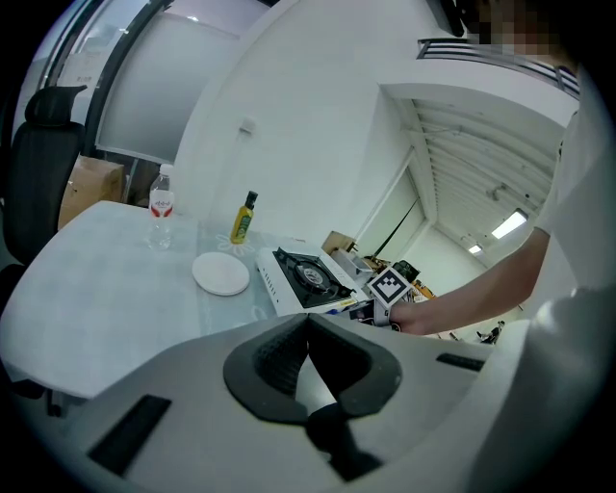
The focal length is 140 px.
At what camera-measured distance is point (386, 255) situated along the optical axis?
13.478ft

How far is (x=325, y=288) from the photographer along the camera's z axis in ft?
1.38

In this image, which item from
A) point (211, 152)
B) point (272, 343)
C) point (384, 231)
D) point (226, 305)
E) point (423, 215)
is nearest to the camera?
point (272, 343)

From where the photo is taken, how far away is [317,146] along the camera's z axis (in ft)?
3.62

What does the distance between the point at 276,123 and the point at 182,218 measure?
2.959ft

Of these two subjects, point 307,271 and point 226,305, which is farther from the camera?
point 307,271

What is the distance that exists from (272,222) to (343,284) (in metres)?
1.02

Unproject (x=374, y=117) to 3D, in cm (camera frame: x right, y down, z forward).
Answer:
(71.4, -132.3, 114.9)

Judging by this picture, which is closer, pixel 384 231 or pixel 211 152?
pixel 211 152

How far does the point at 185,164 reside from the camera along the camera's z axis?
0.71 meters

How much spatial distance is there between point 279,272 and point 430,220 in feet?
18.88

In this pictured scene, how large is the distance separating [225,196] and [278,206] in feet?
1.52

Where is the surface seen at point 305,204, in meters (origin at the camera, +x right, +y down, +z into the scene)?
(-0.011, -0.394, 1.415)

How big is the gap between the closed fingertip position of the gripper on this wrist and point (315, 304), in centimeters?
25.6

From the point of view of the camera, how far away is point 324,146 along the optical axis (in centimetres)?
113.8

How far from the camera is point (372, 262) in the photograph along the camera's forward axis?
3175 millimetres

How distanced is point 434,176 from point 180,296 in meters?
3.83

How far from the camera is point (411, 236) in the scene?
14.422 ft

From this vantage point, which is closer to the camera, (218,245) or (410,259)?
(218,245)

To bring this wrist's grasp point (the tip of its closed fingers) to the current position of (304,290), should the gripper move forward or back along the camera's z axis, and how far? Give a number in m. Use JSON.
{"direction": "forward", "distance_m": 0.261}

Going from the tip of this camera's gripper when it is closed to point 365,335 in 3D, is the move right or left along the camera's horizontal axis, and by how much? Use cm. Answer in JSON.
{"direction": "right", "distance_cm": 2.6}

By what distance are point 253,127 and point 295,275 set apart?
103.5 centimetres

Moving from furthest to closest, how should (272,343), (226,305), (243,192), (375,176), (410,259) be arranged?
(410,259) → (375,176) → (243,192) → (226,305) → (272,343)

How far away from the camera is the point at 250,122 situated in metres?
0.78

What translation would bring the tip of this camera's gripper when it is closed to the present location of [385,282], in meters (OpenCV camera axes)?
(0.149, 0.024, 0.153)

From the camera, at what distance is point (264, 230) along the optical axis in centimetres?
134.9

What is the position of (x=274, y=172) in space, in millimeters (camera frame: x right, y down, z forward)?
(-256, -572, 1080)
